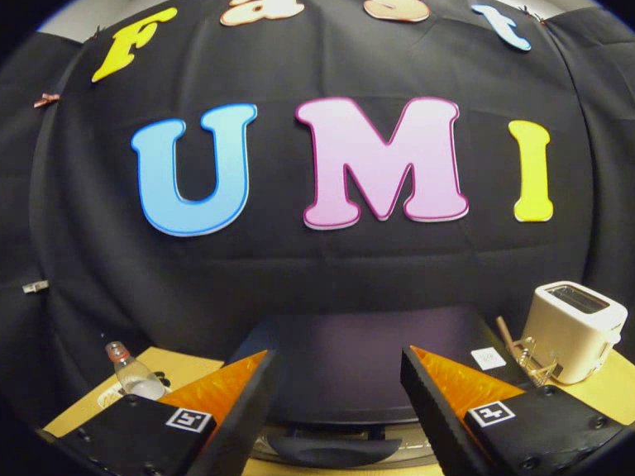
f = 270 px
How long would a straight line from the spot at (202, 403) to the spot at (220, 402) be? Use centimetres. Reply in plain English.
Roughly 0.8 centimeters in a straight line.

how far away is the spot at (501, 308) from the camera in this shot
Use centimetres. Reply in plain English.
Close to 55.3 centimeters.

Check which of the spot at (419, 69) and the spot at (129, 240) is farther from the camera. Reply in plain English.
The spot at (129, 240) is further.

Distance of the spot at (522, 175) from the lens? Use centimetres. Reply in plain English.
The spot at (522, 175) sits about 50.3 centimeters away.

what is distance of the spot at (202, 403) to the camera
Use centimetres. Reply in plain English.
Around 8.2 centimeters.

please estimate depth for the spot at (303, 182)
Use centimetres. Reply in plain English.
Around 52.8 centimeters.

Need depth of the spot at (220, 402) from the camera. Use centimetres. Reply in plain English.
The depth is 8.5 centimeters.

